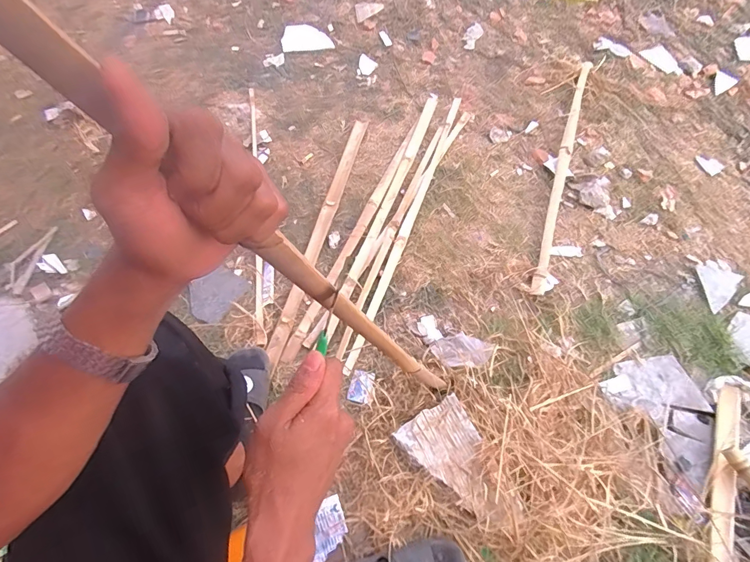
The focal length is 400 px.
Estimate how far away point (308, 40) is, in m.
1.304
